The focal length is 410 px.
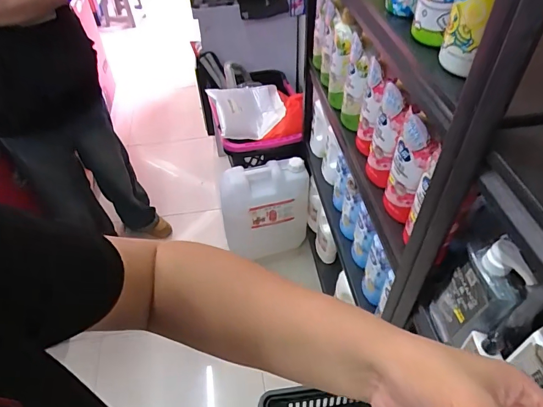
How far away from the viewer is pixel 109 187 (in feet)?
5.288

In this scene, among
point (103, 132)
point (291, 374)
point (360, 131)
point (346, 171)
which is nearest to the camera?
point (291, 374)

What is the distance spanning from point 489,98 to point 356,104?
1.899 ft

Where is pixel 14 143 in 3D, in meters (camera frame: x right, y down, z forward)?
(-0.825, -0.193, 1.295)

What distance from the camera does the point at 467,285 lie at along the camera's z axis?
58.2 cm

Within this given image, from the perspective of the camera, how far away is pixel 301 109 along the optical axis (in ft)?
5.779

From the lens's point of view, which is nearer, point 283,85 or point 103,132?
point 103,132

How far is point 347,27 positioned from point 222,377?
4.041ft

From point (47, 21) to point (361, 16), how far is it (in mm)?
913

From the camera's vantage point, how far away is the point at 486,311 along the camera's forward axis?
554mm

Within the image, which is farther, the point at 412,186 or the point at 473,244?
the point at 412,186

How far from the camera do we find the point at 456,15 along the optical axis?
1.803ft

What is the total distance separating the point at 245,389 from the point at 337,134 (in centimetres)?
94.1

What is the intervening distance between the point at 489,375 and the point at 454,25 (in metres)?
0.468

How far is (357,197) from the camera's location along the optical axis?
3.671 feet

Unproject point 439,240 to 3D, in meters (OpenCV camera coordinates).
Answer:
(0.258, 0.057, 0.629)

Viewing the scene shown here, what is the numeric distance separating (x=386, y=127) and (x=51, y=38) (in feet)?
3.407

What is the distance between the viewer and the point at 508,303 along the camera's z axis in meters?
0.534

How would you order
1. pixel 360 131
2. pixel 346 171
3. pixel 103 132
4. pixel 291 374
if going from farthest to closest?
pixel 103 132, pixel 346 171, pixel 360 131, pixel 291 374

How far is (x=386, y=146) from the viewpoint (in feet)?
2.747

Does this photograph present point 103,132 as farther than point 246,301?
Yes

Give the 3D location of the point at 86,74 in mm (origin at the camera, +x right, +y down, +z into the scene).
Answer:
(-617, -429, 1345)

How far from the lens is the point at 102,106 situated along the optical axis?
1397mm
